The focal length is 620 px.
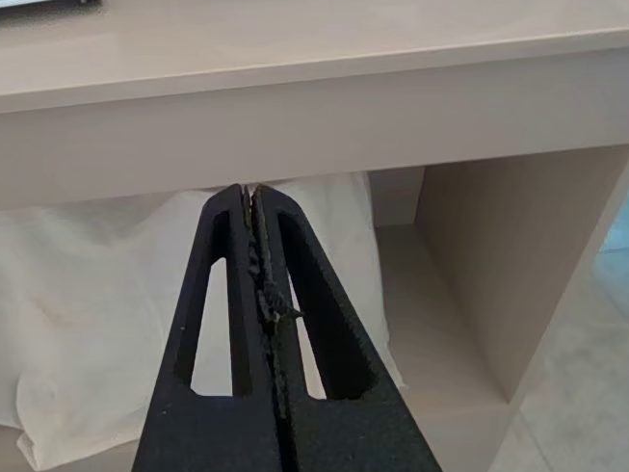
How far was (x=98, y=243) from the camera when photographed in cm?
61.4

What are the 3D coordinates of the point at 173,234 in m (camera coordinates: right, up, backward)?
(-0.144, 0.002, -0.629)

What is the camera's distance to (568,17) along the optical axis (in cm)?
47.8

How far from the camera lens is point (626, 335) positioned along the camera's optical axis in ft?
4.69

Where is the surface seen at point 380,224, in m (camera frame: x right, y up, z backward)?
(0.100, 0.018, -1.039)

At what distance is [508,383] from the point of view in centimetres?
81.1

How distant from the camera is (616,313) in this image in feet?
4.81

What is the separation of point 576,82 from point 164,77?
0.981ft

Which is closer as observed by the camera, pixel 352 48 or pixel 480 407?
pixel 352 48

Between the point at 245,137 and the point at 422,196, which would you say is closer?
the point at 245,137

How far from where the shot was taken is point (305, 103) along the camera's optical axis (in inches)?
17.58

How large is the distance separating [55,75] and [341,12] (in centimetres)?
21.7

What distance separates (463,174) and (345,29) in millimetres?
444

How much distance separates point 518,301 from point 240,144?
437mm

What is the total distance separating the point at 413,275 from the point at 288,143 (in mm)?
531

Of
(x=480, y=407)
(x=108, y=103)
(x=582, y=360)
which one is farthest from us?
(x=582, y=360)

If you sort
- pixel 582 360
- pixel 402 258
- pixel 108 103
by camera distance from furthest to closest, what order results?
1. pixel 582 360
2. pixel 402 258
3. pixel 108 103

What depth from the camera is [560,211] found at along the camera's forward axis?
26.34 inches

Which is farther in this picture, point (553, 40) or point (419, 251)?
point (419, 251)

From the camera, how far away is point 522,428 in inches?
48.95

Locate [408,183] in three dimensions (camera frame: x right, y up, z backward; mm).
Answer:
(139, 81, -1002)

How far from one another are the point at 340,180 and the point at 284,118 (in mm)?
227

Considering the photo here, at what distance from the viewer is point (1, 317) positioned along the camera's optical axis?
638 mm
